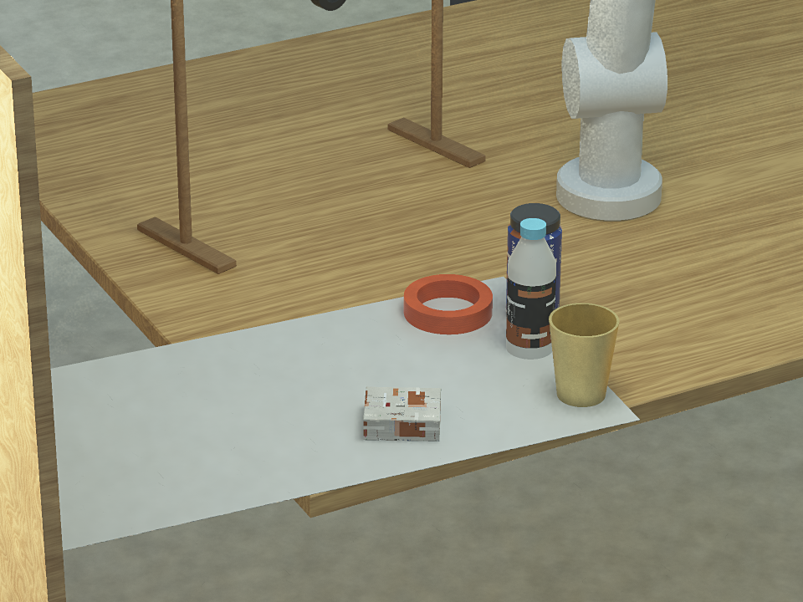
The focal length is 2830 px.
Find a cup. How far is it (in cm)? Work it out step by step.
Pixel: (582, 352)
Edge pixels: (583, 303), (583, 406)
Size in the image = 406 - 303 = 103 px
Actual size ~ 11.9 cm
Depth = focal length * actual size / size in the image = 2830 * 11.9 / 103 = 327.0 cm
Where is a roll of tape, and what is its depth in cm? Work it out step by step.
Pixel: (444, 318)
Edge pixels: (404, 304), (492, 304)
Size in the image = 492 - 404 = 88 px
Actual size ~ 10.5 cm
Depth = focal length * actual size / size in the image = 2830 * 10.5 / 88 = 337.7 cm
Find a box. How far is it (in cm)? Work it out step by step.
Pixel: (401, 414)
Edge pixels: (364, 413), (440, 414)
Size in the image = sqrt((440 - 364)**2 + (414 - 413)**2) = 76 px
Actual size ~ 8.5 cm
Depth = focal length * actual size / size in the image = 2830 * 8.5 / 76 = 316.5 cm
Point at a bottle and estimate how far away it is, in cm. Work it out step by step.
Pixel: (530, 293)
Edge pixels: (529, 359), (533, 218)
Size in the image = sqrt((533 - 529)**2 + (359 - 218)**2) = 141 px
Actual size ~ 17.1 cm
Depth = focal length * actual size / size in the image = 2830 * 17.1 / 141 = 343.2 cm
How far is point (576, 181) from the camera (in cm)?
366.2
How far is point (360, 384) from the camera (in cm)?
328.1
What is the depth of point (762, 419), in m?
4.801
